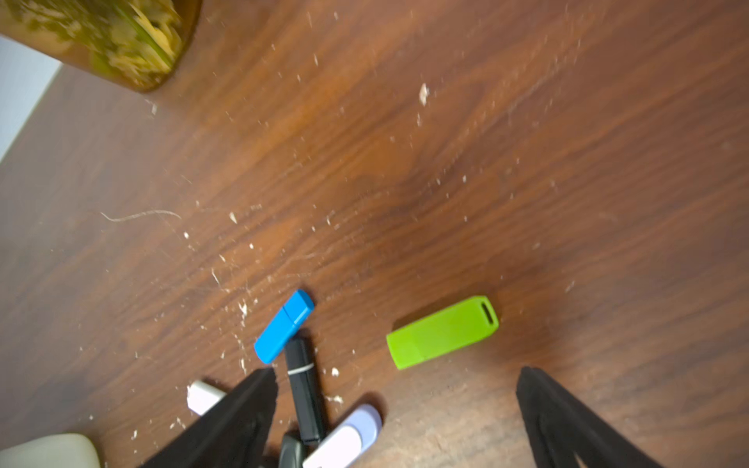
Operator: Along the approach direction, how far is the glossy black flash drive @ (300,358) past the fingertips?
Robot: 58 mm
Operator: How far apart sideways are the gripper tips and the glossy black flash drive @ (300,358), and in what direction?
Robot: 59 mm to the left
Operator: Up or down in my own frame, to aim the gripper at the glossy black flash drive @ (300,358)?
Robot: down
